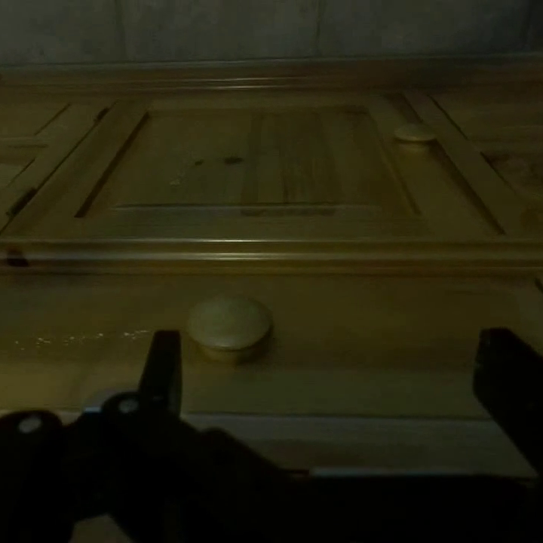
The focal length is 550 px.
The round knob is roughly 4.7 centimeters across.
